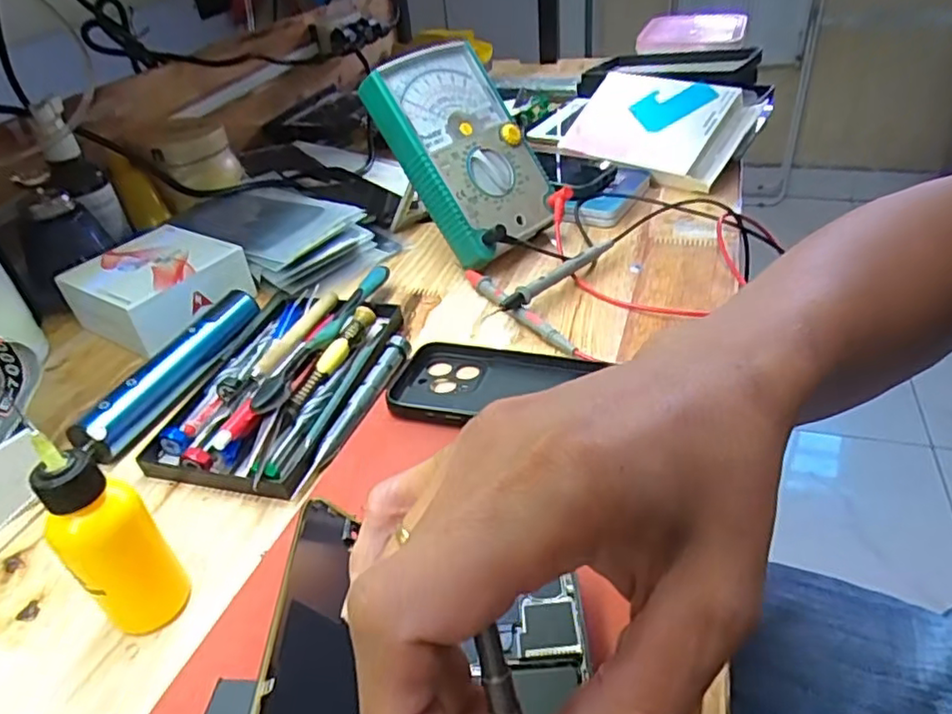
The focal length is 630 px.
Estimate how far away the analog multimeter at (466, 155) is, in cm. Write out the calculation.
Endpoints: (405, 54), (518, 239)
Physical size ≈ 17.1 cm
Size in pixels = √((518 − 405)² + (239 − 54)²) = 217 px
Depth = focal length × physical size ÷ size in pixels = 630 × 17.1 ÷ 217 = 49.6 cm
